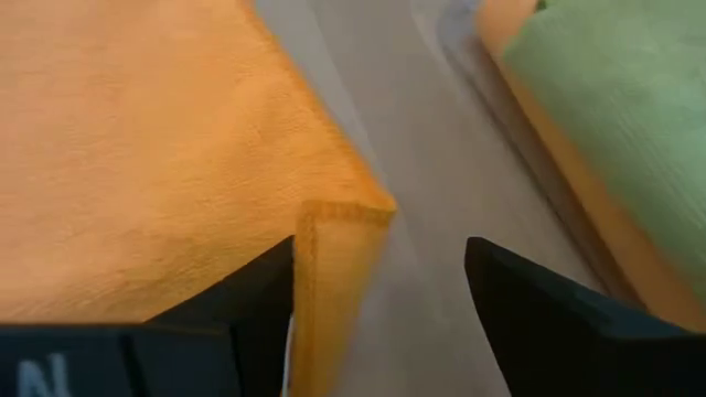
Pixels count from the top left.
What would it take, sideways and vertically, for the arm to point at the teal cloth near (607,55)?
7.4 centimeters right / 5.9 centimeters up.

how far forward along the tool axis is the teal cloth near (607,55) relative to the finger tips
About 3.1 centimeters.

Along the viewing direction, how far away is the towel near (180,159)?
About 12.2 centimeters.

To aim at the towel near (180,159), where should the TCP go, across and up or down?
7.0 centimeters left / 2.6 centimeters up.

